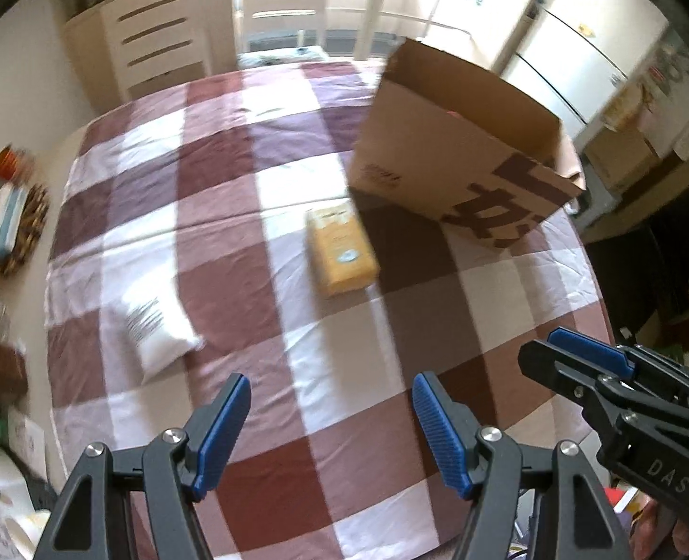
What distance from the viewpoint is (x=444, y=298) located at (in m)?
0.324

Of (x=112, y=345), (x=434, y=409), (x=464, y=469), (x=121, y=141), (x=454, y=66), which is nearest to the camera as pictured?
(x=464, y=469)

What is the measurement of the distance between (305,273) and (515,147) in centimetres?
34.4

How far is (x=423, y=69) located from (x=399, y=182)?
0.160 metres

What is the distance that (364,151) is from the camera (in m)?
0.293

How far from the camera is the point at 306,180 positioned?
34.9 centimetres

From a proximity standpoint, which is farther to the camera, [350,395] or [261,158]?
[261,158]

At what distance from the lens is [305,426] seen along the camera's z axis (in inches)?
9.95

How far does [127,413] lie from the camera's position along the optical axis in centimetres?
22.0

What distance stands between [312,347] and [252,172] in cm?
22.8

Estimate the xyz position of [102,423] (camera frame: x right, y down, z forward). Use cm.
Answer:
(-26.4, 15.2, 20.7)

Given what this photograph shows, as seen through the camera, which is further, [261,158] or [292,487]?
[261,158]

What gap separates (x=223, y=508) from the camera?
0.675 ft

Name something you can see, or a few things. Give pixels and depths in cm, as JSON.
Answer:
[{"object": "white packet", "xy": [155, 329], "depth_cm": 22.5}, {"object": "cardboard box", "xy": [454, 163], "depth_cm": 25.3}, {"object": "yellow packet", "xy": [340, 249], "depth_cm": 27.2}]

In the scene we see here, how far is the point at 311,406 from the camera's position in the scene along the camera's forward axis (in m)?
0.261

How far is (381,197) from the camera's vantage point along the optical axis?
1.159 feet

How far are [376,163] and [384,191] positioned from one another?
4.6 cm

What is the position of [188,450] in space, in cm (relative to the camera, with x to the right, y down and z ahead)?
(-4.4, 4.8, 6.4)
